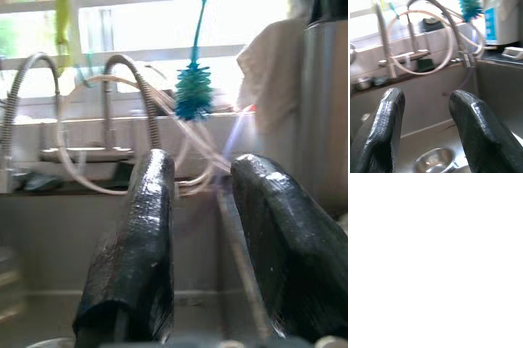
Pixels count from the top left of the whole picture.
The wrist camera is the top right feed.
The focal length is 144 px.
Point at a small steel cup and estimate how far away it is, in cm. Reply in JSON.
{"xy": [435, 165], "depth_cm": 39.1}
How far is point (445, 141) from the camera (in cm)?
47.9
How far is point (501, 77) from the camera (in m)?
0.411
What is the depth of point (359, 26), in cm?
55.9
